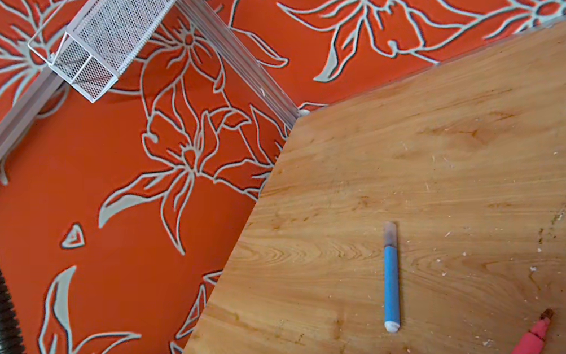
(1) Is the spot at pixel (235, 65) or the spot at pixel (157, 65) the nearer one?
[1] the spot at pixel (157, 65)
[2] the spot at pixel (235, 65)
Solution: 1
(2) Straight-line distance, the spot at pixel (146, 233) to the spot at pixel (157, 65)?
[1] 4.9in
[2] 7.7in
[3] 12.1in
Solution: 3
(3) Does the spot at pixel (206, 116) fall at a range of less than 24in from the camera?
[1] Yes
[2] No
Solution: 2
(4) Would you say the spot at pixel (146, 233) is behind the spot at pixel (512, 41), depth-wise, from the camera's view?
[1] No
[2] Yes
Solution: 2
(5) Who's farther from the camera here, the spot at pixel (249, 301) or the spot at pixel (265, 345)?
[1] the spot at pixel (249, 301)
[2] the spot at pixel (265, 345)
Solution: 1
